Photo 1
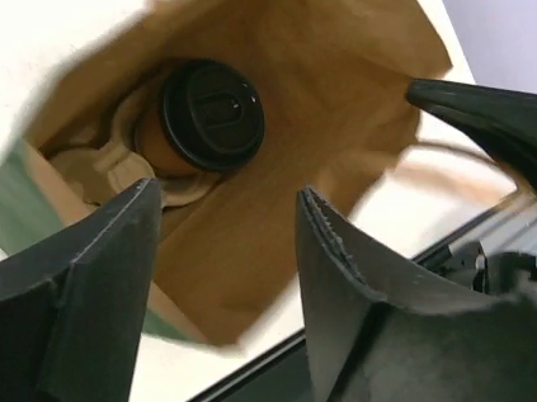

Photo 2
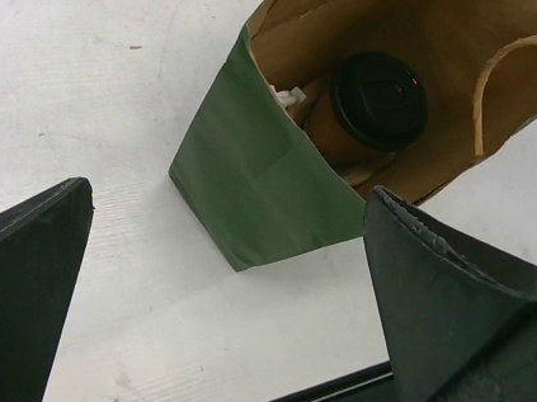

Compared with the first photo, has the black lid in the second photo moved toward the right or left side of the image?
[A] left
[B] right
[B]
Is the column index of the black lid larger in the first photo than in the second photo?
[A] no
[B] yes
[A]
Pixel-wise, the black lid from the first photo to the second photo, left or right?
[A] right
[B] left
[A]
